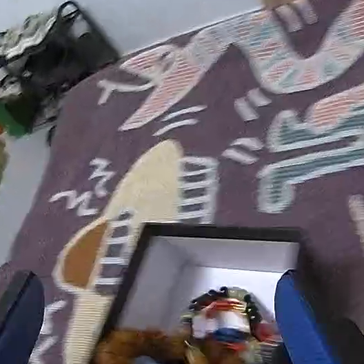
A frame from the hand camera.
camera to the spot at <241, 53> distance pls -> 410 mm
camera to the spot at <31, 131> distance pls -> 2181 mm
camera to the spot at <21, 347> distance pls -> 97 mm
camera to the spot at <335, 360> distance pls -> 80 mm
